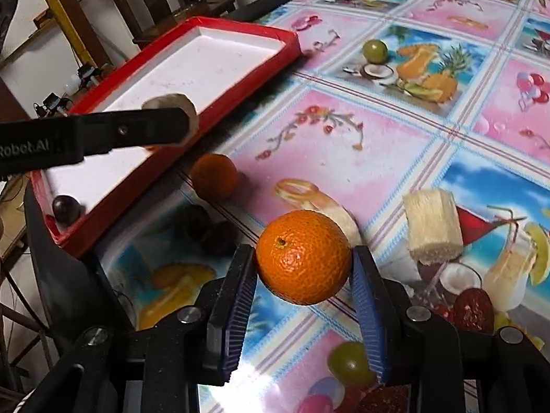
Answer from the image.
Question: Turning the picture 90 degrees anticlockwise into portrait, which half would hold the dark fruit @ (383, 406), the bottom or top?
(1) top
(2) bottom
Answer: (1) top

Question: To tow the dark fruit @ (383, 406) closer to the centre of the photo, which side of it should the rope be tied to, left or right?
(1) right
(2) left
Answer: (2) left

